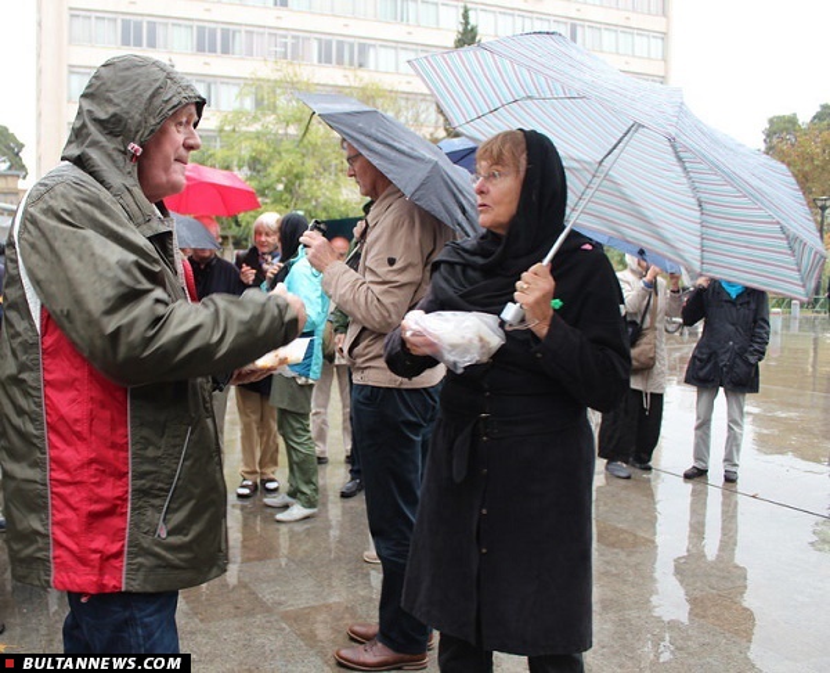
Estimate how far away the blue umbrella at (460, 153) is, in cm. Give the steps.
Edges: (437, 143), (475, 166)
Actual size ~ 26.0 cm
Apparent size = sqrt((475 - 437)**2 + (166 - 143)**2) = 44 px
Focal length ~ 840 px
Distance from the camera = focal length * actual size / apparent size = 840 * 26.0 / 44 = 496.4 cm
